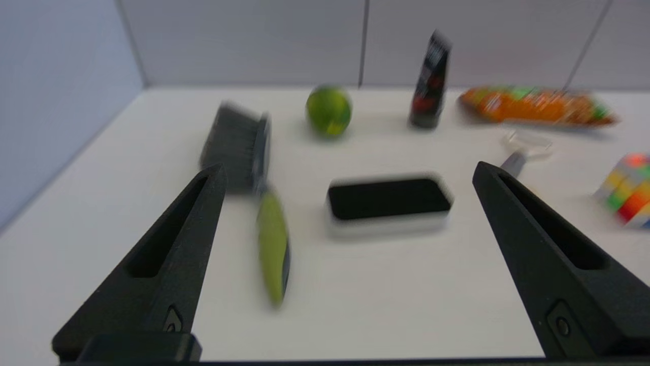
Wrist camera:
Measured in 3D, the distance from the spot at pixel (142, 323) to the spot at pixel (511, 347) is 11.0 inches.
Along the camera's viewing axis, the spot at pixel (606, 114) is 19.3 inches out.
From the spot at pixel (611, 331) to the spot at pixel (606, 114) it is 22.8 inches.
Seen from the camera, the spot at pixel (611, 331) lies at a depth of 2.5 inches.
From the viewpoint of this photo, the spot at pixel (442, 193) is 13.6 inches away.
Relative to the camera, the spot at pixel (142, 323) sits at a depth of 2.4 inches.
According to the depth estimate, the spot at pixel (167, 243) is 3.3 inches from the camera.
